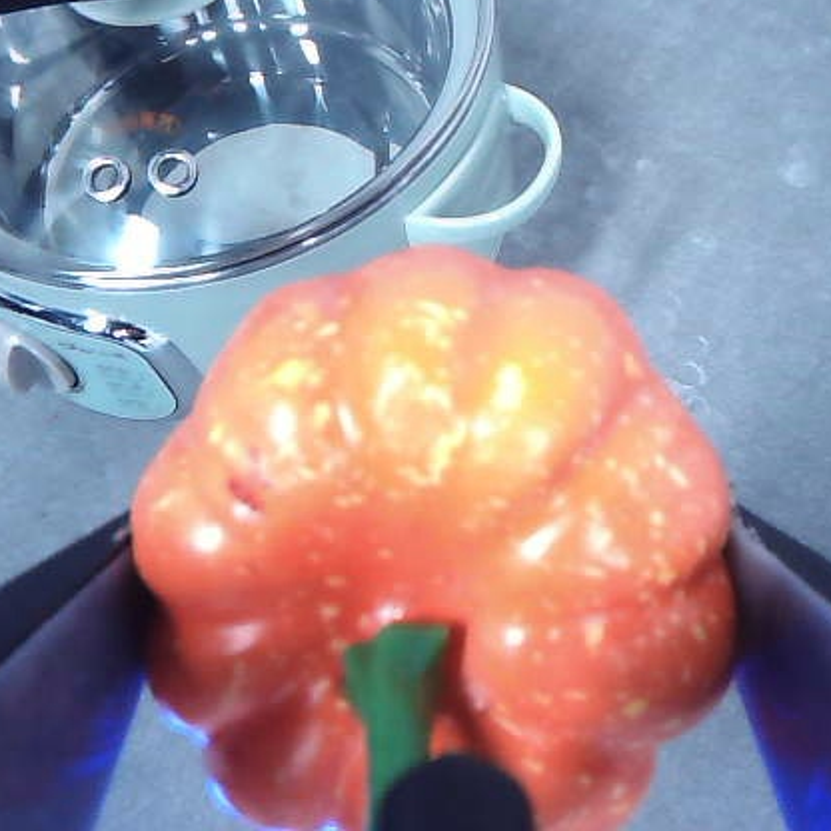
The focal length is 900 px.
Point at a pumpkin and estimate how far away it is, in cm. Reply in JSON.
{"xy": [446, 472], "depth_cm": 9.3}
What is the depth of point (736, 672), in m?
0.105
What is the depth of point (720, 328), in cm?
42.3
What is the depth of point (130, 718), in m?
0.056
